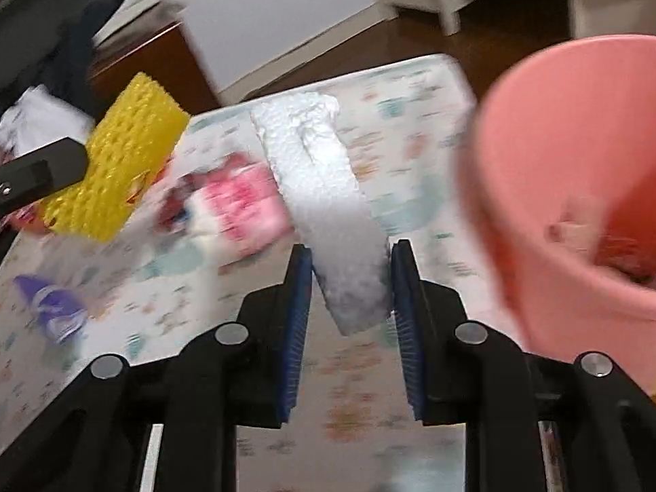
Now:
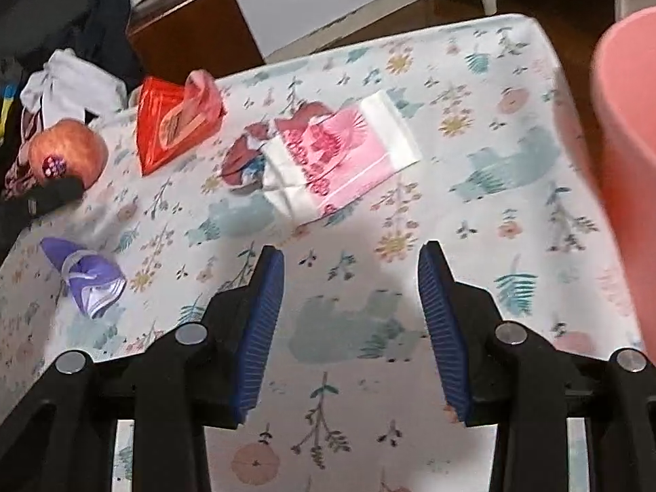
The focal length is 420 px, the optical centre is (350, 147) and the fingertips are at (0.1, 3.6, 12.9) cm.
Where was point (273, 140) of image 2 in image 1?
[199, 192]
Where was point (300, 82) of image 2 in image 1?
[234, 130]
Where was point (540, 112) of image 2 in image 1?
[440, 158]
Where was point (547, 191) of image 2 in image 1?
[434, 237]
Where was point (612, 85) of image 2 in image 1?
[495, 139]
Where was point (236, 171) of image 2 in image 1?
[170, 219]
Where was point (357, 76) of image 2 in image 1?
[280, 125]
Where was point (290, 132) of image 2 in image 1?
[214, 184]
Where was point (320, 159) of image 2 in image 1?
[237, 209]
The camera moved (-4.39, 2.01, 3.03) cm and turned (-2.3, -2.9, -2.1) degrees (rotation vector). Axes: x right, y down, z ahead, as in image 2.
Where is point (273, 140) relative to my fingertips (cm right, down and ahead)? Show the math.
Match in image 1: (199, 192)
Lens distortion: too large to triangulate
Depth by eye ≈ 23.7 cm
Right of the camera = (x - centre x) × depth / focal length = (273 - 350) × 23.7 / 420 = -4.3 cm
Down from the camera = (y - centre y) × depth / focal length = (140 - 147) × 23.7 / 420 = -0.4 cm
From the fingertips = (right, down, depth) - fingertips = (-4.3, -0.4, 23.7) - (0.1, 3.6, 12.9) = (-4.4, -4.0, 10.8) cm
Between the fingers? no
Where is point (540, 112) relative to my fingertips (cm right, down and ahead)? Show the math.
Match in image 1: (440, 158)
Lens distortion: too large to triangulate
Depth by eye ≈ 23.3 cm
Right of the camera ≈ 11.4 cm
Down from the camera ≈ -2.1 cm
From the fingertips = (right, down, depth) - fingertips = (11.4, -2.1, 23.3) - (0.1, 3.6, 12.9) = (11.3, -5.7, 10.4) cm
Between the fingers? no
